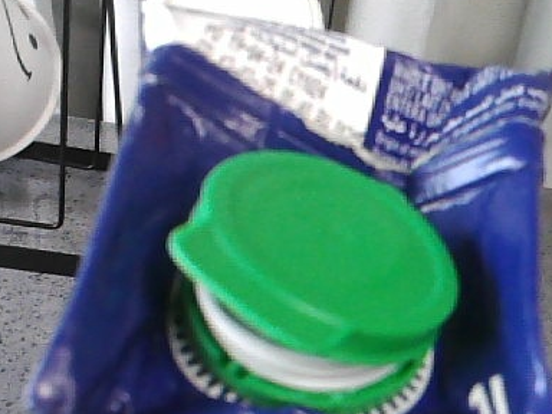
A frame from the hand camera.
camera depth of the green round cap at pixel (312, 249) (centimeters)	7.0
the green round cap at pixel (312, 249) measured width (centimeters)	2.8
